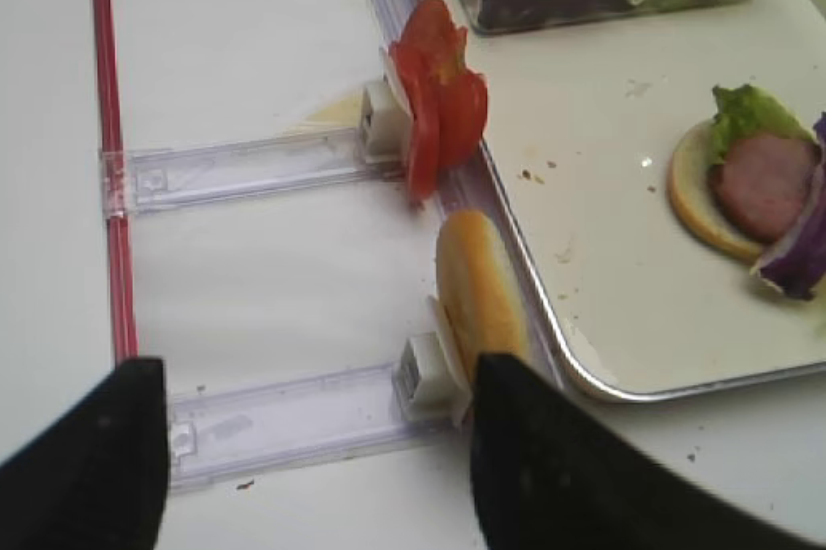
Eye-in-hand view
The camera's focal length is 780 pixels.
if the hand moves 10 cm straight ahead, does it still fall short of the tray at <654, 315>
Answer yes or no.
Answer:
Yes
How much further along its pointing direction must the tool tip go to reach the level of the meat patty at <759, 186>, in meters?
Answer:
0.244 m
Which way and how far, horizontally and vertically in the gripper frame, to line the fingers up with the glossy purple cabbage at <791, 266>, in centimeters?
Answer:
Right 21.8 cm and down 7.7 cm
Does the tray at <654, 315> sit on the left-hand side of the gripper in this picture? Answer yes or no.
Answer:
No
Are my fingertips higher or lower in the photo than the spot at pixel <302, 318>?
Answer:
Lower
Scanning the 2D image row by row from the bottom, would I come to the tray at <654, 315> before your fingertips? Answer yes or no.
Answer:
No
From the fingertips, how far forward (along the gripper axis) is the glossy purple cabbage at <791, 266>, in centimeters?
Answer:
22.5 cm
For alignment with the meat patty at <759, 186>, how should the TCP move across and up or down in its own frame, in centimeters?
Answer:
Right 20.7 cm and down 4.5 cm
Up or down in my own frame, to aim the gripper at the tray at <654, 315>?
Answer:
Down
